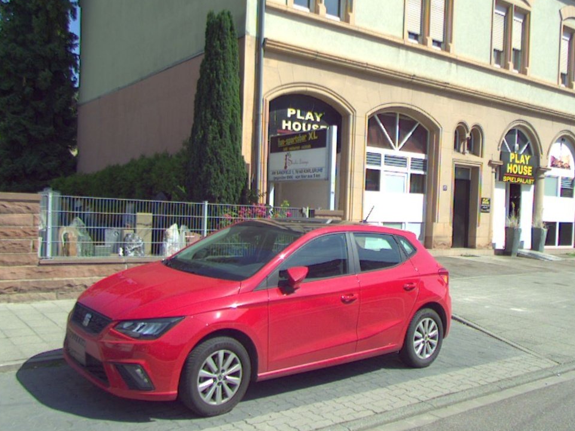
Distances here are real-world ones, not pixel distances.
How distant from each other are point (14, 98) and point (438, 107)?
15.6 metres

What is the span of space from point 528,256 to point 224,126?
423 inches

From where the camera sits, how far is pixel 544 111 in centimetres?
2063

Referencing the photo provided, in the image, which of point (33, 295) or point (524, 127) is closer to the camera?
point (33, 295)

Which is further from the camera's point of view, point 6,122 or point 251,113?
point 6,122

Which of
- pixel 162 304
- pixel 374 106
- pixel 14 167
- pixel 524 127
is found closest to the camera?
pixel 162 304

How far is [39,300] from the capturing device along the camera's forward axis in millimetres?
4395

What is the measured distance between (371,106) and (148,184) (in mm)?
6612

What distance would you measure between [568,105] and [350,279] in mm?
19250

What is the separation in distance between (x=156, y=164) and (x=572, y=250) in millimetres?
16295

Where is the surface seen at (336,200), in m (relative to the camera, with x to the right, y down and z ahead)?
(1.24, -0.36, 15.09)

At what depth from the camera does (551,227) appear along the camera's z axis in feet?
70.4

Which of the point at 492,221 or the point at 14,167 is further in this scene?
the point at 14,167

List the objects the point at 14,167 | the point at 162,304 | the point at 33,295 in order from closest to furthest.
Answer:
the point at 162,304, the point at 33,295, the point at 14,167

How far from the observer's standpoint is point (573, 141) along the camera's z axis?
2193 cm

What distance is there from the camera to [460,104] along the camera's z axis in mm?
17839

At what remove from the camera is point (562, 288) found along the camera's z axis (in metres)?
12.0

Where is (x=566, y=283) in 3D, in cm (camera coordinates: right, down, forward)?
(594, 140, 1278)

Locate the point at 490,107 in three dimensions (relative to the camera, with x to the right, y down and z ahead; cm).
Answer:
(630, -324, 1874)

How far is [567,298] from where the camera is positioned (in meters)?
10.8

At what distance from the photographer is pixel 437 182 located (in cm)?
1736

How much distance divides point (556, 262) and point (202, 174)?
36.8ft

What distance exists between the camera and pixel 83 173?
15.9 meters
